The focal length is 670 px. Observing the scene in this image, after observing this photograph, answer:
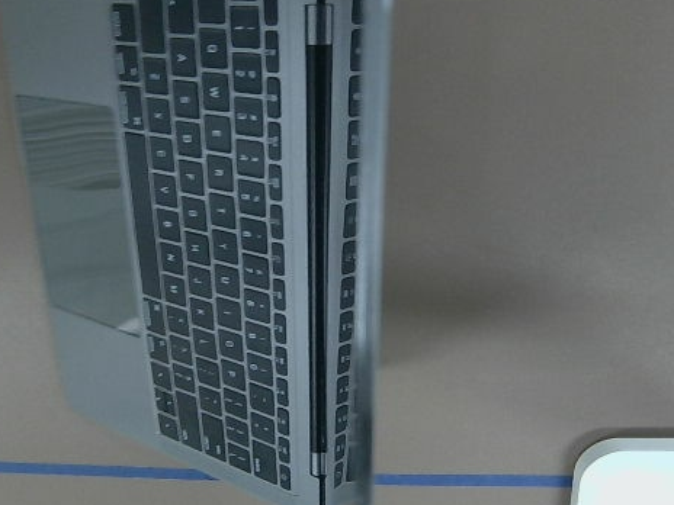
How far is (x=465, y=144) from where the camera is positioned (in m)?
0.396

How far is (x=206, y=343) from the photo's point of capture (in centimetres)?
37.8

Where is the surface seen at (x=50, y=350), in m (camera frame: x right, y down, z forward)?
(-0.202, 0.069, 0.464)

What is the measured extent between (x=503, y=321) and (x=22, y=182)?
0.319 m

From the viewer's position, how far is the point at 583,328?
431 mm

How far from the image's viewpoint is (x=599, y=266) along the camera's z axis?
0.416m

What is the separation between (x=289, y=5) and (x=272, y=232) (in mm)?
104

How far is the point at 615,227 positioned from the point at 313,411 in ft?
0.686

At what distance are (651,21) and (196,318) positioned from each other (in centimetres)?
29.3

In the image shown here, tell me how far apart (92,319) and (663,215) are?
0.356 meters

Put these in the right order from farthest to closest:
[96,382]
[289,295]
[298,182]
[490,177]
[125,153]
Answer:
[96,382]
[490,177]
[125,153]
[289,295]
[298,182]

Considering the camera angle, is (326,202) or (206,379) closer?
(326,202)

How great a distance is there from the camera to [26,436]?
1.613 ft

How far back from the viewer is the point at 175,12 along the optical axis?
315mm

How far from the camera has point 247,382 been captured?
14.56 inches

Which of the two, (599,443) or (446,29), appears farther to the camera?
(599,443)

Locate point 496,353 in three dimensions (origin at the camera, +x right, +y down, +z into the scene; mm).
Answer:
(103, 66, 441)

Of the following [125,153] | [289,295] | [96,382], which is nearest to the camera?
[289,295]

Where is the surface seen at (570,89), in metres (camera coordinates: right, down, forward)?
(0.129, -0.090, 0.382)

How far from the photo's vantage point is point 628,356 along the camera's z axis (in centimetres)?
43.5

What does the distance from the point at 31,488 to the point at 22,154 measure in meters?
0.266

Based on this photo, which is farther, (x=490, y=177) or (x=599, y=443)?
(x=599, y=443)

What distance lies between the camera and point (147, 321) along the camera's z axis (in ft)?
1.317
